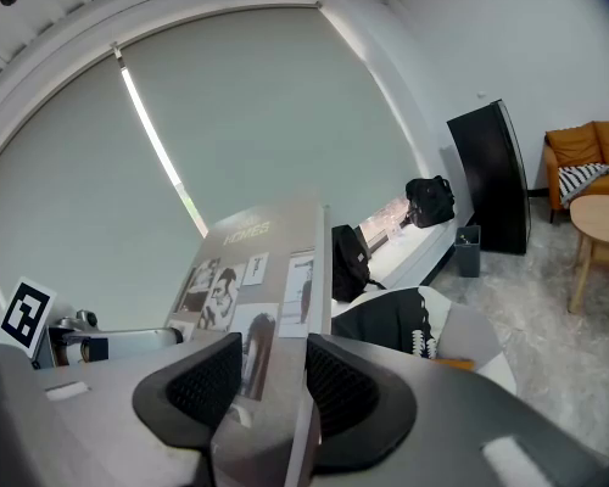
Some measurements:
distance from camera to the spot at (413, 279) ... 1.215 m
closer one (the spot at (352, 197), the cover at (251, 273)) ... the cover at (251, 273)
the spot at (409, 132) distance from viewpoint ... 1.403 m
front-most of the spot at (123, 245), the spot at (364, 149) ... the spot at (123, 245)
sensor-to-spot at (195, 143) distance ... 0.783 m
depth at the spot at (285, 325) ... 0.104 m
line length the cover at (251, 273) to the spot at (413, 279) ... 1.368 m
